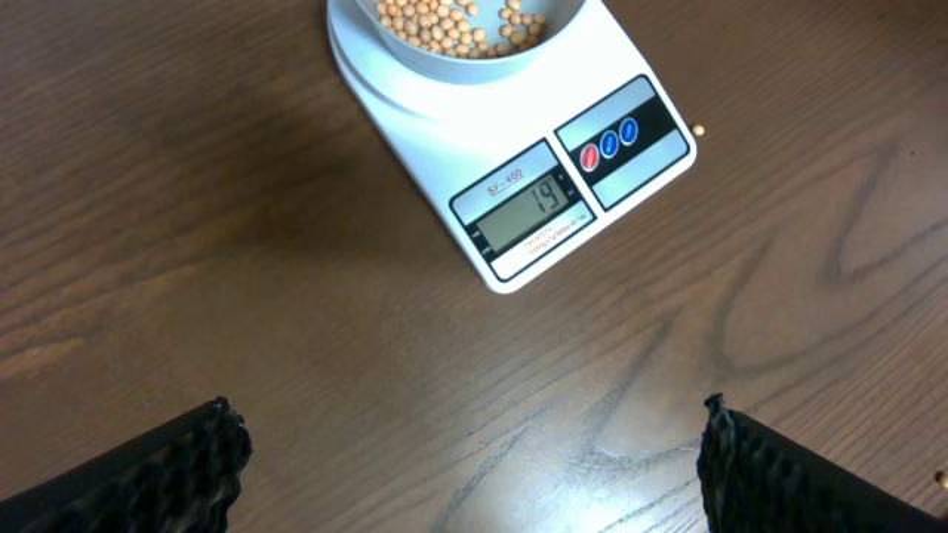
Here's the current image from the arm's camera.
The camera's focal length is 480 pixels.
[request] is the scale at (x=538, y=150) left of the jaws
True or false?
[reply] false
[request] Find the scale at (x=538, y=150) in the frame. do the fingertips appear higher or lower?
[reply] lower
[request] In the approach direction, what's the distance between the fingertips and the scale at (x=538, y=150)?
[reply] 0.201 m
